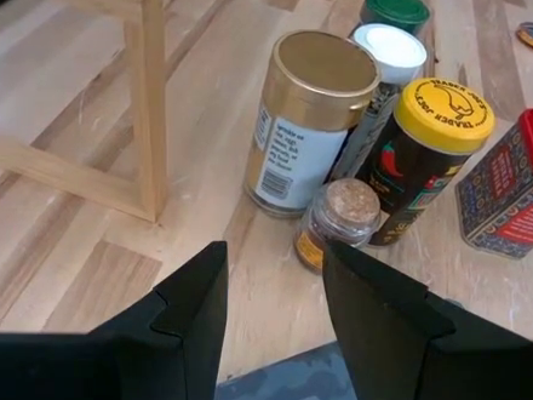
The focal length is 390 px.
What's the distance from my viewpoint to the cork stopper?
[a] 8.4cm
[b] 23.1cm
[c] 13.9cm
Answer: [b]
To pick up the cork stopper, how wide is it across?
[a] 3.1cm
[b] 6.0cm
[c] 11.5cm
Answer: [a]
